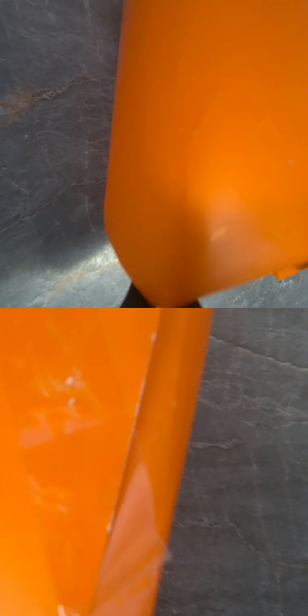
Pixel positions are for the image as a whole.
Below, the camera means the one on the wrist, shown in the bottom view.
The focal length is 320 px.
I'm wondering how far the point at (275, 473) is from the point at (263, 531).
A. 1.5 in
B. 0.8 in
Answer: B
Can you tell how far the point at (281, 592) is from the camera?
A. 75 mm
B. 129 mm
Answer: B
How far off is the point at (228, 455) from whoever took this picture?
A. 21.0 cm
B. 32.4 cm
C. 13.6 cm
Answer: C
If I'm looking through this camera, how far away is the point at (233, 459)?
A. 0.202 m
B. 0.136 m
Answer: B
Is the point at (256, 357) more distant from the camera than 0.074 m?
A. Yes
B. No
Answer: A
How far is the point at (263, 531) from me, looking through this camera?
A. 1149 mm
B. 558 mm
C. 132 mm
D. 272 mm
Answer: C
